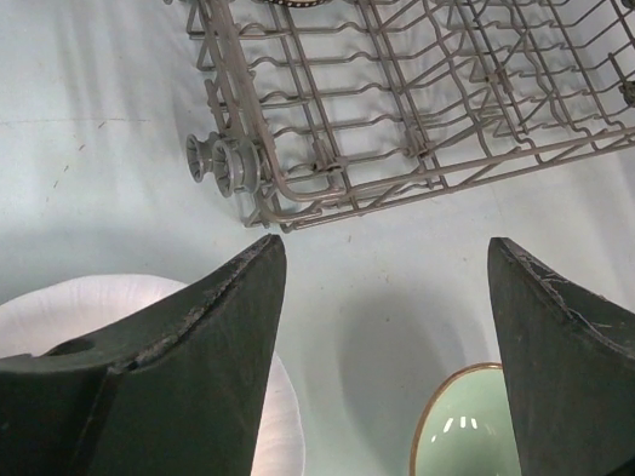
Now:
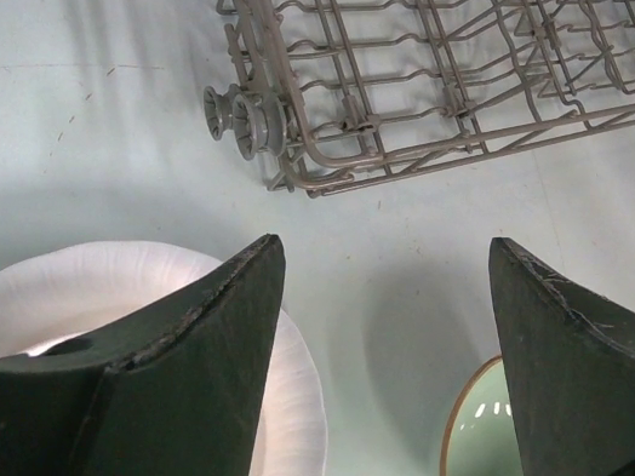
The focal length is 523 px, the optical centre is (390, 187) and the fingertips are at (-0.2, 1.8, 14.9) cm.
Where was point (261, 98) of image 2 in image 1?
[237, 143]
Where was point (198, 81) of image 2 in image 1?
[180, 131]
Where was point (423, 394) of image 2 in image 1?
[394, 413]
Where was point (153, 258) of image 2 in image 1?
[142, 289]
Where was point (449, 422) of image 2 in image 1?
[415, 437]
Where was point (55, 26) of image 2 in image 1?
[51, 85]
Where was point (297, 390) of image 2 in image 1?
[276, 408]
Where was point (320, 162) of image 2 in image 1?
[291, 198]
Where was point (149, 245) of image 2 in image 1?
[139, 278]
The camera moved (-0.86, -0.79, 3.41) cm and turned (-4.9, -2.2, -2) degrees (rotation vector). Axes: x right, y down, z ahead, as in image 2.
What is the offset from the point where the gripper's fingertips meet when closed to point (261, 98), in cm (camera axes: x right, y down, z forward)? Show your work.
Same point in image 1: (237, 143)
Lens distortion: small
Without the rotation = (237, 143) rotated by (4.9, 2.2, 2) degrees = (259, 93)
Parallax in y = 93 - 98 = -5 px, too small to triangulate
Estimated depth: about 25.2 cm
Right of the camera = (x - centre x) * depth / focal length = (261 - 390) * 25.2 / 523 = -6.2 cm
Down from the camera = (y - centre y) * depth / focal length = (98 - 187) * 25.2 / 523 = -4.3 cm
From the fingertips = (right, down, depth) - fingertips = (-6.2, -4.3, 25.2) - (-0.2, 1.8, 14.9) = (-6.0, -6.1, 10.3) cm
Between the fingers? no
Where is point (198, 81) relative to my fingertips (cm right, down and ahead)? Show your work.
Same point in image 1: (180, 131)
Lens distortion: small
Without the rotation = (180, 131) rotated by (4.9, 2.2, 2) degrees = (203, 79)
Parallax in x = 203 - 198 = 5 px, too small to triangulate
Estimated depth: about 31.0 cm
Right of the camera = (x - centre x) * depth / focal length = (198 - 390) * 31.0 / 523 = -11.4 cm
Down from the camera = (y - centre y) * depth / focal length = (81 - 187) * 31.0 / 523 = -6.3 cm
From the fingertips = (right, down, depth) - fingertips = (-11.4, -6.3, 31.0) - (-0.2, 1.8, 14.9) = (-11.2, -8.1, 16.1) cm
Between the fingers? no
